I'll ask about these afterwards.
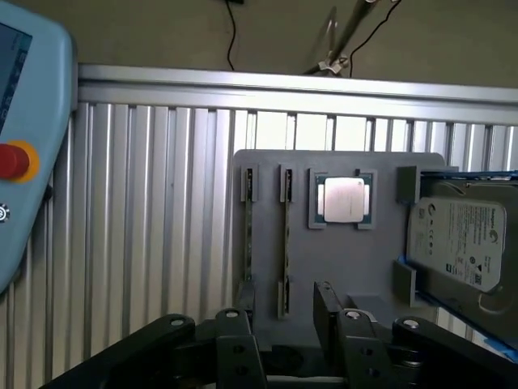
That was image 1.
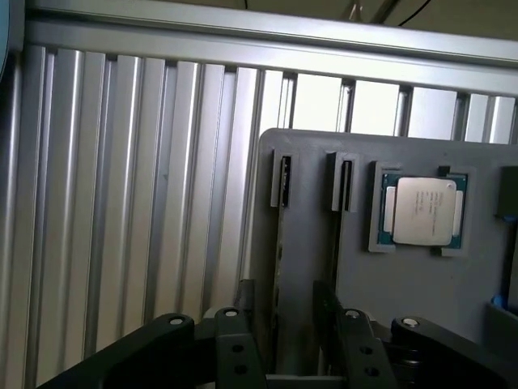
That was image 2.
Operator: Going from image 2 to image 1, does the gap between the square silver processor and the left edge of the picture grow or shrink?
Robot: Shrink.
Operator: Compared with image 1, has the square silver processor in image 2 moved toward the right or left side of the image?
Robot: Right.
